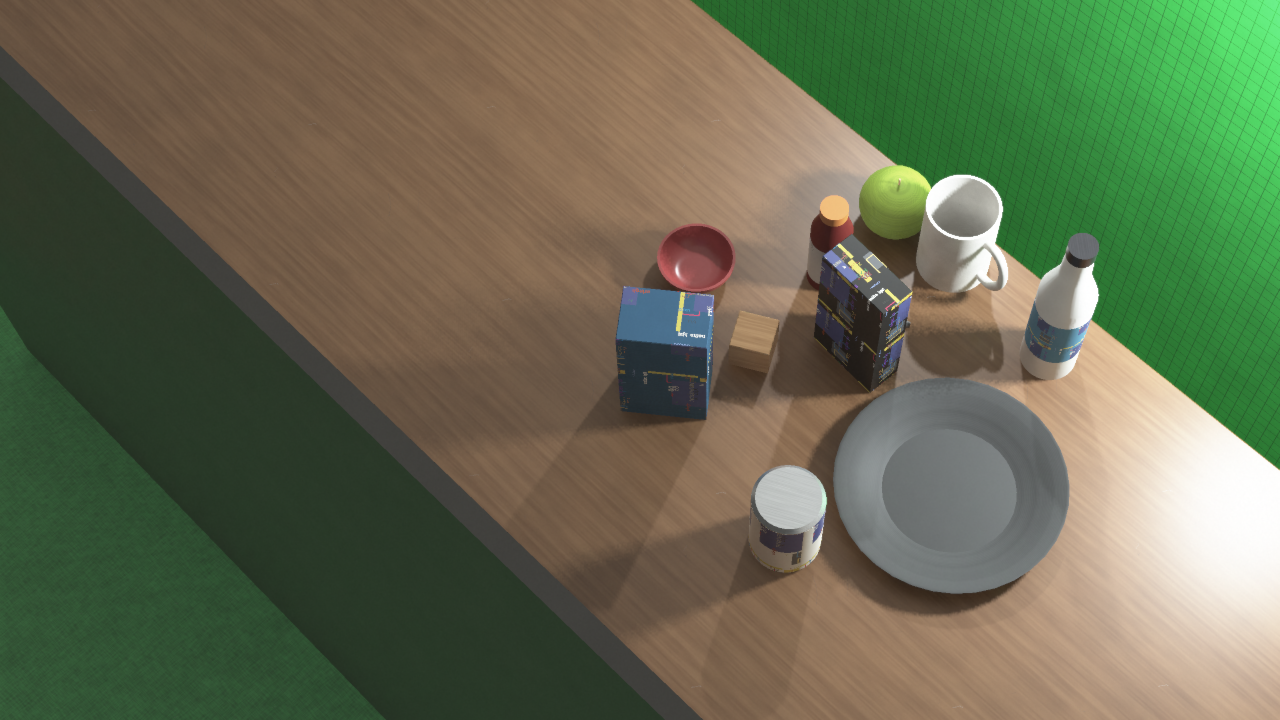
Camera-to-box located at (861, 312) range? Round it. Use a full sentence. -> The camera depth at the box located at (861, 312) is 2.1 m.
Quick one: is the mug located at (961, 217) under 0.05 m wide? Return a boolean. -> false
